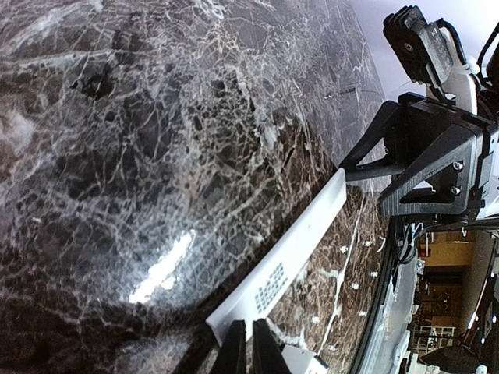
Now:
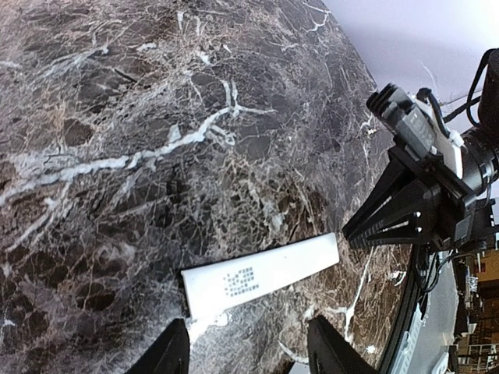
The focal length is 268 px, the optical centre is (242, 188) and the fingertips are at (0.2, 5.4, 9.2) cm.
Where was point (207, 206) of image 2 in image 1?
[175, 82]
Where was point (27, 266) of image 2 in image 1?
out of view
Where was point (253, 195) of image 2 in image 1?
[243, 89]
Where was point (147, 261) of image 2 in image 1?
[54, 153]
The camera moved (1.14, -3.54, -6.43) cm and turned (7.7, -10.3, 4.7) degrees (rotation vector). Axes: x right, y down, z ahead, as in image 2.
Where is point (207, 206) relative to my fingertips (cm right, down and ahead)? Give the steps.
Match in image 1: (175, 82)
Lens distortion: significant, but it mostly cancels in the depth
Corrected for the turn = (175, 82) rotated by (-7.7, 10.3, -4.7) degrees = (220, 128)
Shift in y = 128 - 206 = -78 px
Pixels from centre = 128 - 188 = -60 px
Depth = (focal length · move down - pixels from centre · move ahead) / shift = (268 · (-3.54) - (-60) · (-6.43)) / (-78) = (-948.72 - 385.8) / (-78) = -1334.52 / (-78) = 17.1 cm
Right of the camera = (x - centre x) · depth / focal length = (207 - 242) · 17.1 / 268 = -2.2 cm
Down from the camera = (y - centre y) · depth / focal length = (206 - 188) · 17.1 / 268 = 1.1 cm
From the fingertips = (right, down, depth) - fingertips = (-2.2, 1.1, 17.1) - (0.2, 5.4, 9.2) = (-2.4, -4.3, 7.9) cm
Between the fingers? no
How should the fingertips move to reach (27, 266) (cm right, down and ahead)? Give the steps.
Match in image 1: out of view, so can't triangulate
Depth by eye ≈ 9.2 cm
Right of the camera ≈ -9.9 cm
Down from the camera ≈ 3.6 cm
From the fingertips = (right, down, depth) - fingertips = (-9.9, 3.6, 9.2) - (0.2, 5.4, 9.2) = (-10.1, -1.8, 0.0) cm
Between the fingers? no
